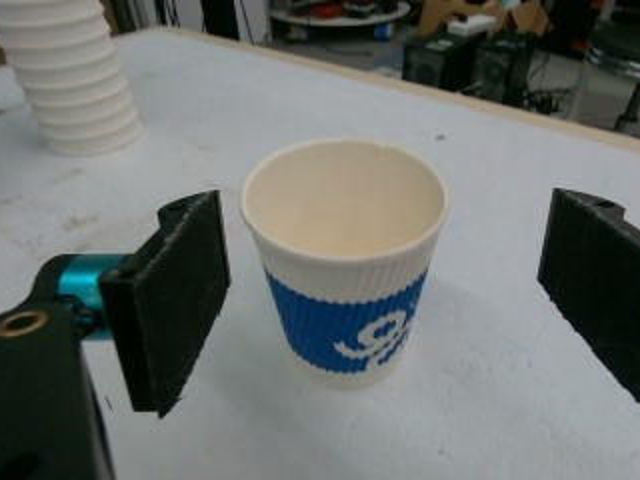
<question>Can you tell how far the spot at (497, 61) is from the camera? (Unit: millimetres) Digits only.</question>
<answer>1574</answer>
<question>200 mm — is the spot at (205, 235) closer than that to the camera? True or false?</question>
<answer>True.</answer>
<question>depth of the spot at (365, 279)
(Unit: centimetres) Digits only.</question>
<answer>14.1</answer>
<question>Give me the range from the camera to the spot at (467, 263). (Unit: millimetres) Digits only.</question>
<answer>259</answer>
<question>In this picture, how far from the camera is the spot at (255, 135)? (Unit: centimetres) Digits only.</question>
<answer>40.2</answer>
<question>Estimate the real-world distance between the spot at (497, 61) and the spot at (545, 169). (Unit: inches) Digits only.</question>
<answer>57.6</answer>
